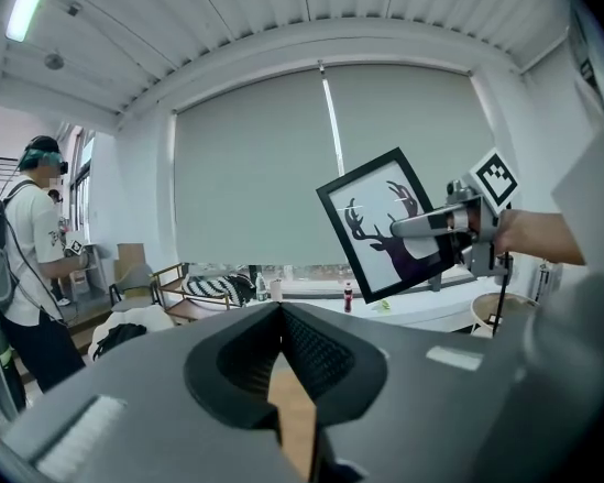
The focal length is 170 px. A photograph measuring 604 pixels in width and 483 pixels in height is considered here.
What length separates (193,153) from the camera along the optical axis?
1367 mm

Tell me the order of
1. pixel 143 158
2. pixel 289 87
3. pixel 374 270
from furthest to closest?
1. pixel 143 158
2. pixel 289 87
3. pixel 374 270

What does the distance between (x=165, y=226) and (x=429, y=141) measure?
8.766ft

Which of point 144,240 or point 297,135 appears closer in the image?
point 297,135

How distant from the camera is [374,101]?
3.622 feet

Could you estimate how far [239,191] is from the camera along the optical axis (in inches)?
53.97

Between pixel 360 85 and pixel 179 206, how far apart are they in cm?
216.4

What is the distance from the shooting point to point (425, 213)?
19.9 centimetres

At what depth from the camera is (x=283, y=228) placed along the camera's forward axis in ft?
4.505

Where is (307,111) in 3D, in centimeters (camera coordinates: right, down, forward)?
(7.2, -110.9, 118.1)

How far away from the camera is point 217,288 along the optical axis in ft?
3.275

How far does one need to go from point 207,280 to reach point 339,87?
1920 mm

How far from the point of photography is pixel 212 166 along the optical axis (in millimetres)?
1363

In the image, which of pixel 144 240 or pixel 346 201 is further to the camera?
pixel 144 240

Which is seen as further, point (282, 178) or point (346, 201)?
point (282, 178)

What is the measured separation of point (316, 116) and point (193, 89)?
1.372 m

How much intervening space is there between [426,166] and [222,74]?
2079 millimetres

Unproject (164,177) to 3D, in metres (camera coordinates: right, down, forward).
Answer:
(-1.468, -0.664, 1.346)

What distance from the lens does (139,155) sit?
1247mm

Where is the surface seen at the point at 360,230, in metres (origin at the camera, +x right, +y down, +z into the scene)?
(0.088, -0.016, 0.246)

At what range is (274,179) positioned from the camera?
1.315 meters

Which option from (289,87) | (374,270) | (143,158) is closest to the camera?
(374,270)

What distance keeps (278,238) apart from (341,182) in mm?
1173
